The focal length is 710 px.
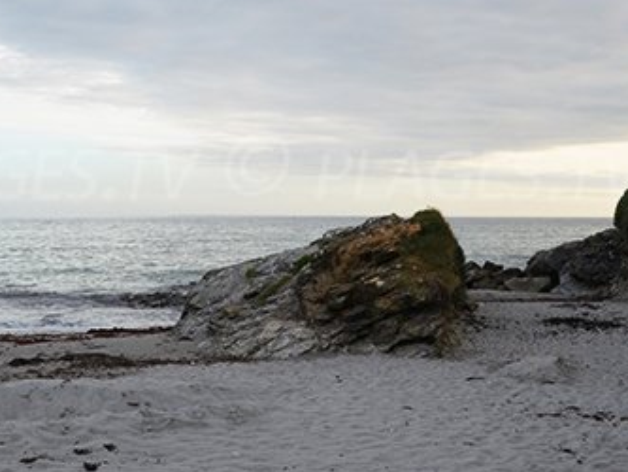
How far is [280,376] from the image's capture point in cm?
1315

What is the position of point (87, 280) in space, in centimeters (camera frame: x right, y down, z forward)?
(-1413, 275, 4441)

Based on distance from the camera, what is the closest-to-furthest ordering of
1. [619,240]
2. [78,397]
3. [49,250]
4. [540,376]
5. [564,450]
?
[564,450] → [78,397] → [540,376] → [619,240] → [49,250]

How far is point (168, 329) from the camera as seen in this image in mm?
21838

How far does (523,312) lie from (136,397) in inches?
546

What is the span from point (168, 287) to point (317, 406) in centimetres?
3048

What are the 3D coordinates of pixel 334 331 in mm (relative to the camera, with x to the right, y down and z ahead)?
(462, 2119, 15947)

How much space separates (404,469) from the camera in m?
8.08

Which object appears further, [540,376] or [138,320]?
[138,320]

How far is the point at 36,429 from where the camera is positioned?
920 cm

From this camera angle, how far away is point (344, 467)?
26.8 ft

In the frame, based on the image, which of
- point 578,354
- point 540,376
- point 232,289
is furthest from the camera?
point 232,289

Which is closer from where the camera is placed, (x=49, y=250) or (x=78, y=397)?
(x=78, y=397)

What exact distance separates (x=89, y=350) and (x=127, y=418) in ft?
29.9

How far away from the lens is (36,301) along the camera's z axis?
113ft

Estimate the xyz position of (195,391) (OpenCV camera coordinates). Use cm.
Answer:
(-185, 241, 1114)

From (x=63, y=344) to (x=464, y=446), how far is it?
13.7 m

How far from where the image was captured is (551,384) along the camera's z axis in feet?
40.5

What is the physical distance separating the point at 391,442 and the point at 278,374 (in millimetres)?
4575

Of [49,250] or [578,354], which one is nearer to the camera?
[578,354]

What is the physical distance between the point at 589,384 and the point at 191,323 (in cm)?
1123

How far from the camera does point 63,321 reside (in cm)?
2816

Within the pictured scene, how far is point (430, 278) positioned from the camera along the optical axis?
1644 cm
